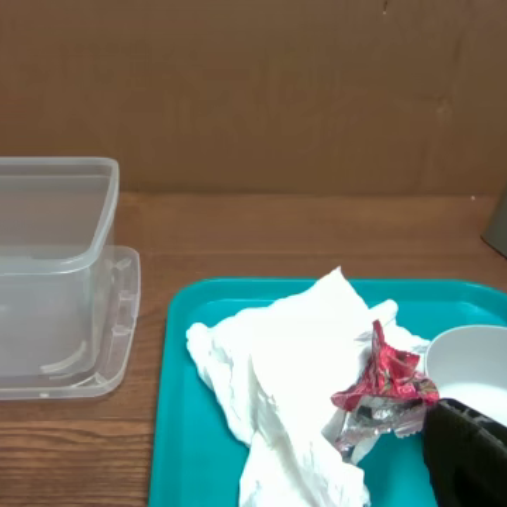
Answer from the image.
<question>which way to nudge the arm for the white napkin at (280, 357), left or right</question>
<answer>Right.</answer>
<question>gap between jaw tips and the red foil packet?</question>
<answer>16.8 centimetres.</answer>
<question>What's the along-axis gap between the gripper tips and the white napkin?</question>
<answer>18.0 centimetres.</answer>
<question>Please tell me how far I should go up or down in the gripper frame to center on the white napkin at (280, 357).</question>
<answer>Down 12.8 centimetres.</answer>
